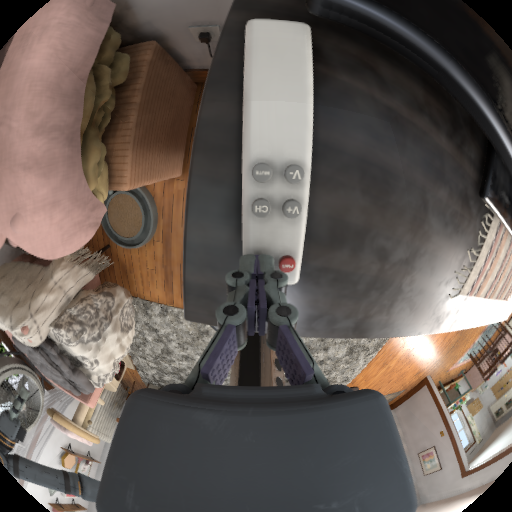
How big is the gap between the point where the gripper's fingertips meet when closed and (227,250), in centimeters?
5.0

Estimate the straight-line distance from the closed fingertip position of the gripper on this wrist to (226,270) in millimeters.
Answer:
55

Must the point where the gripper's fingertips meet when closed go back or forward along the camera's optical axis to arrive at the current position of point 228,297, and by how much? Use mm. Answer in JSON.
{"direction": "back", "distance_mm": 26}

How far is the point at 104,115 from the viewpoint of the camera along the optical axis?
0.287 m

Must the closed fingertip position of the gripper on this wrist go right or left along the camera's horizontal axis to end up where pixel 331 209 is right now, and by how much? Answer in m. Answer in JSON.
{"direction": "right", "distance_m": 0.064}

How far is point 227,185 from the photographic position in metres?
0.150

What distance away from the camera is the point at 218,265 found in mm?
184

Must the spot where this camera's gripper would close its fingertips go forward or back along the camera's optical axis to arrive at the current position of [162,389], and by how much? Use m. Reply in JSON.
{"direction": "back", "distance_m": 0.087}

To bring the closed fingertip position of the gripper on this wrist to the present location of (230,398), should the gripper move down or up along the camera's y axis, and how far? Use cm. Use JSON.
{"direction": "down", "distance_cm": 2.3}

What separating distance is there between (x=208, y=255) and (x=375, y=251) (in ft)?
0.542

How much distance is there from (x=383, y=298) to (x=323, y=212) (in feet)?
0.462

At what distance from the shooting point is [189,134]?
30.20 inches

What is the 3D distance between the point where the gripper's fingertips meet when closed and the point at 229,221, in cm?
5.6

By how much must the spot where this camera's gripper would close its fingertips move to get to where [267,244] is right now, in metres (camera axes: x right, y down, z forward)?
(0.008, -0.025, 0.013)

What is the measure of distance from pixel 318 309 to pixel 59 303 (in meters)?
0.947

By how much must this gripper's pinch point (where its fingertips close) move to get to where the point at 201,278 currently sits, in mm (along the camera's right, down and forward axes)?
(-55, 6, 51)

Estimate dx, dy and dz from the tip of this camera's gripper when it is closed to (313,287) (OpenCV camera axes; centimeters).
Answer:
(5.8, 1.6, 5.6)

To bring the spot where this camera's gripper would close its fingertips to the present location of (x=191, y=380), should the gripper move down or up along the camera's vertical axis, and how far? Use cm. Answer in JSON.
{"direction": "down", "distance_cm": 3.2}

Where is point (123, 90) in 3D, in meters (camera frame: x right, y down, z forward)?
(-0.358, -0.447, 0.313)

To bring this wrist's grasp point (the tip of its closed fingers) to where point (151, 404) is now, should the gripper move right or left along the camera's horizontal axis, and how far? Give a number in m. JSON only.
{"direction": "left", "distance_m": 0.027}
